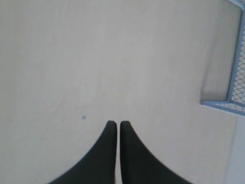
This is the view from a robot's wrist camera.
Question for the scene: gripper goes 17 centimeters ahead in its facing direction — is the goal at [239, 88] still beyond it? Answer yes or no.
Yes

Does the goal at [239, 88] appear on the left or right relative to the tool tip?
right

